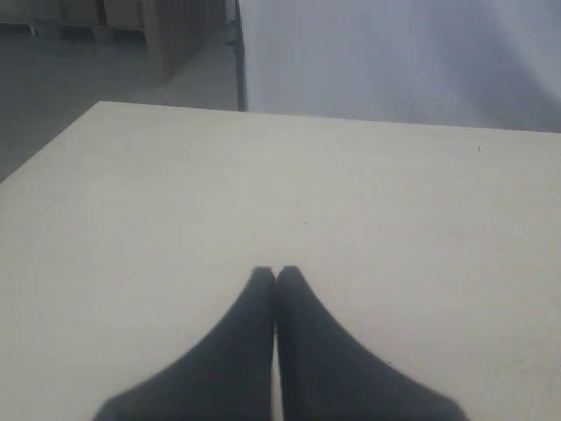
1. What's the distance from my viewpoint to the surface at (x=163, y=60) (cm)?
266.0 centimeters
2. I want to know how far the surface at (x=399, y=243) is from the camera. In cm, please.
41.7 centimeters
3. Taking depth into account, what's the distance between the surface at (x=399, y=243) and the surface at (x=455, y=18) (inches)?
25.6 inches
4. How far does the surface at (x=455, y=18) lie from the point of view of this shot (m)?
0.875 meters
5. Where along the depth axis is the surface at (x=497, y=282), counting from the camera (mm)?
374 millimeters
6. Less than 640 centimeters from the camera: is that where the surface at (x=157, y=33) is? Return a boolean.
true
